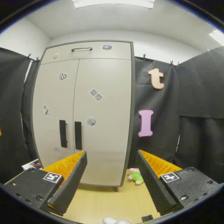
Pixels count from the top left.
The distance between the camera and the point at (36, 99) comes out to 41.4 cm.
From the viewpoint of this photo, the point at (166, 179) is 6.0 cm away.
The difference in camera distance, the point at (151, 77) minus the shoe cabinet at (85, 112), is 58.3 cm.
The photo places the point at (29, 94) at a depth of 88.1 cm.
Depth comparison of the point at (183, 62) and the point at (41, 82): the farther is the point at (183, 62).
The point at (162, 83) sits 102.1 cm from the camera.
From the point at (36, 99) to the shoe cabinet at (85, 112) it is 29.2 cm.
